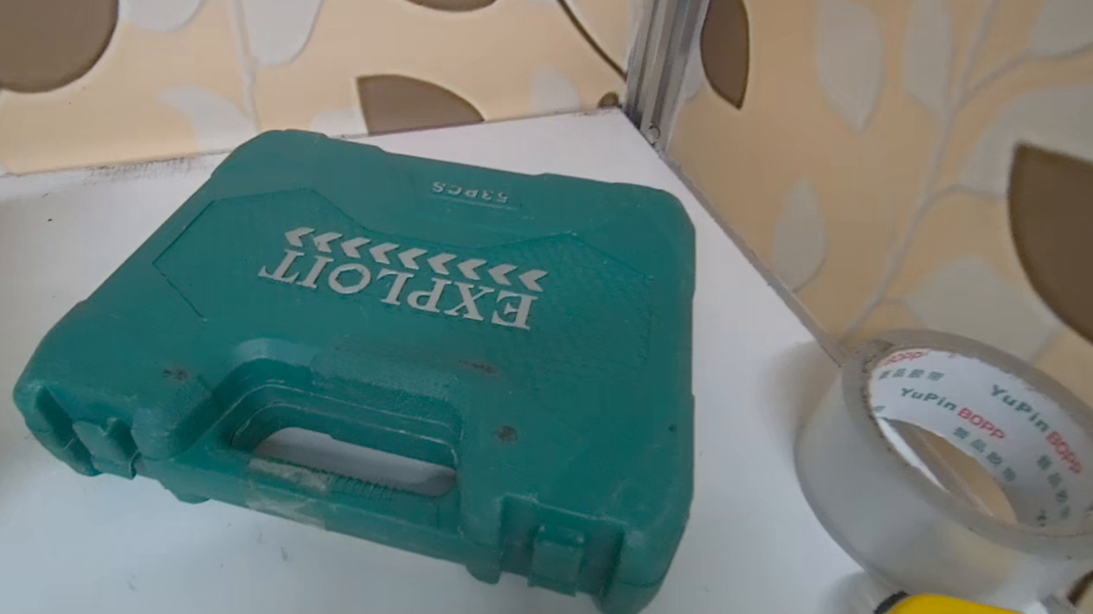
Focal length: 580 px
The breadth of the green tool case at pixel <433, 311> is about 24.1 cm.
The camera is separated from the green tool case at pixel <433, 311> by 23.7 cm.
